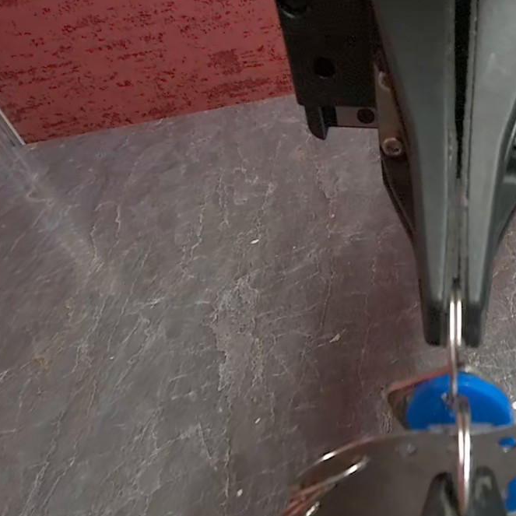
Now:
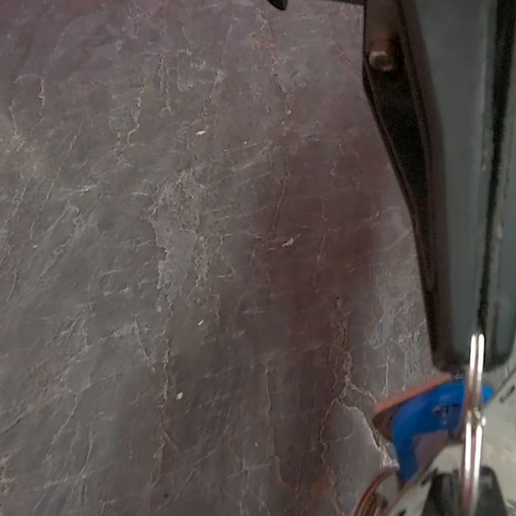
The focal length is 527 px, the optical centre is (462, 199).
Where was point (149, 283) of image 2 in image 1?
[211, 386]
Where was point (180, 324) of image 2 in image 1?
[239, 423]
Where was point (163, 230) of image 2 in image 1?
[223, 335]
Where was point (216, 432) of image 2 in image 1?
out of view
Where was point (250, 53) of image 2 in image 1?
[297, 165]
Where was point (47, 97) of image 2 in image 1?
[123, 221]
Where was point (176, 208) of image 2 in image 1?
[234, 314]
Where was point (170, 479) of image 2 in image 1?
out of view
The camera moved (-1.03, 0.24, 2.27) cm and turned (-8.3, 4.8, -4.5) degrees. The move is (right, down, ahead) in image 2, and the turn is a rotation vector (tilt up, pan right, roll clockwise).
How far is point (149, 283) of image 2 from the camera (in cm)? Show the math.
Match in image 1: (211, 386)
Lens distortion: small, but non-square pixels can throw off triangulation
Depth by eye ≈ 29.9 cm
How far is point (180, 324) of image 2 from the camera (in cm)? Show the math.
Match in image 1: (239, 423)
Lens distortion: small, but non-square pixels can throw off triangulation
Depth by eye ≈ 27.9 cm
